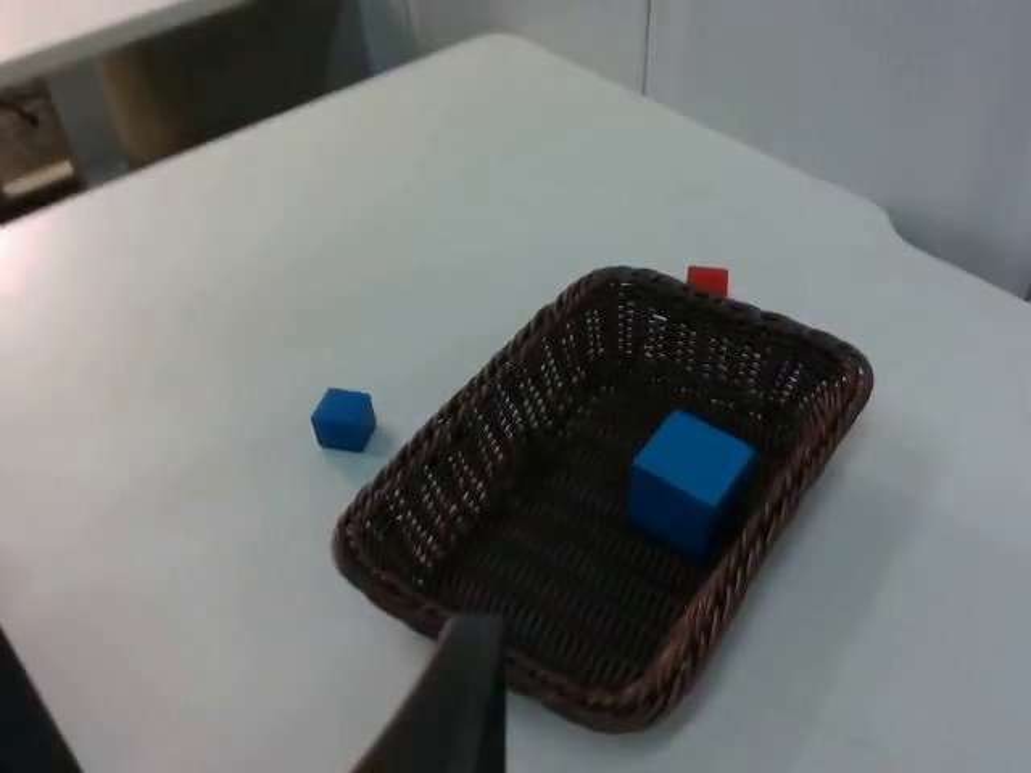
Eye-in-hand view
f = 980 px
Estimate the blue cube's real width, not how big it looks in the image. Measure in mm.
Roughly 54mm
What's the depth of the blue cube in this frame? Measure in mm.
Roughly 508mm
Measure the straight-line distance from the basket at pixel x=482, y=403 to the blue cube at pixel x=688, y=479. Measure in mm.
Roughly 124mm
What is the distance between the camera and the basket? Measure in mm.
Roughly 553mm
